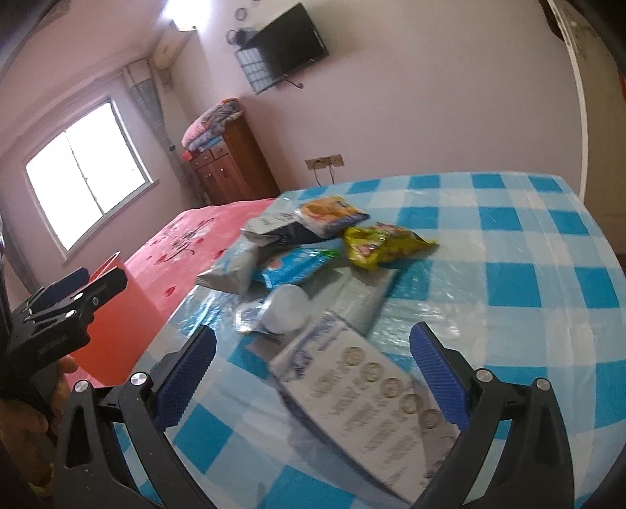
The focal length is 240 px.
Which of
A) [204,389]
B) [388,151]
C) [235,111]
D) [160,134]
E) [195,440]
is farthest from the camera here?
[160,134]

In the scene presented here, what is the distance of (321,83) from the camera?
4.105ft

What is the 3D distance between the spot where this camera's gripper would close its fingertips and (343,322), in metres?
0.021

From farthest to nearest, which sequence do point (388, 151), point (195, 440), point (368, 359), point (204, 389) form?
point (388, 151), point (204, 389), point (195, 440), point (368, 359)

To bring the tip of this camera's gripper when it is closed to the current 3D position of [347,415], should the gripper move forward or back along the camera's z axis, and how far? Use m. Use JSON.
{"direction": "back", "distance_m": 0.022}

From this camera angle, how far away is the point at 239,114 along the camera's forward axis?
1.738 m

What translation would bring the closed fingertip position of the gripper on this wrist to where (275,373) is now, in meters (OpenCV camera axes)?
(-0.025, 0.032, 0.004)

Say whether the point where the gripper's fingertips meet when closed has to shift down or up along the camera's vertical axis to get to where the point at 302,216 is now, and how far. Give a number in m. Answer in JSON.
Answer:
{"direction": "up", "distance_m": 0.082}

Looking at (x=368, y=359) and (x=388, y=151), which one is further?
(x=388, y=151)

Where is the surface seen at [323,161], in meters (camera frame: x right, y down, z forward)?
(0.063, -0.739, 1.719)

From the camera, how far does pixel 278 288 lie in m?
0.190

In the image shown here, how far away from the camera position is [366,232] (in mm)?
240

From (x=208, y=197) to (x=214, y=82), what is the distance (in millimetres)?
1352

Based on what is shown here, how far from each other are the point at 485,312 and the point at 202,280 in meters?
0.318

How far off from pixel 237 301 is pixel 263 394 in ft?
0.462

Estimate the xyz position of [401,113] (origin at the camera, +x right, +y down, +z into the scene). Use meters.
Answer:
(0.490, -0.832, 1.134)

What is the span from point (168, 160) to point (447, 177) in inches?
117.27

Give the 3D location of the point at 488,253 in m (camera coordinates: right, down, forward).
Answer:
(0.180, -0.006, 0.204)

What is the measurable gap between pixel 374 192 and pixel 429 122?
107.5 centimetres

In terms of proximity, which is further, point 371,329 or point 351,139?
point 351,139

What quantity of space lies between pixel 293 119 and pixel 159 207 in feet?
6.202

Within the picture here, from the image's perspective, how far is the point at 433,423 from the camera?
0.298ft

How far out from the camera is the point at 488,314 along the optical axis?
15.9cm

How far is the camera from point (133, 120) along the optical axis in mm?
1851

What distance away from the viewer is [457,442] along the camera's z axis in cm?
4.1

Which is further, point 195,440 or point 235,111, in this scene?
point 235,111

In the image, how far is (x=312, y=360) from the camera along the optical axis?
13.2 cm
